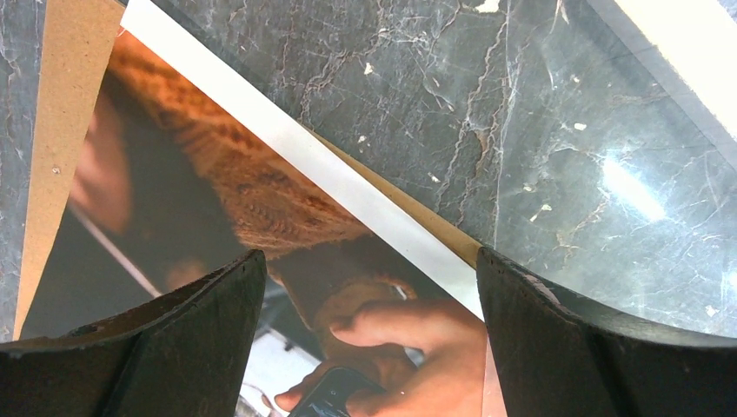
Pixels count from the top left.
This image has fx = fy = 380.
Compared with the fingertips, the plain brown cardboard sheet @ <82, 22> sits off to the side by 117 mm left.
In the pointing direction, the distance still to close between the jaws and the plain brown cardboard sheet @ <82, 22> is 77 mm.
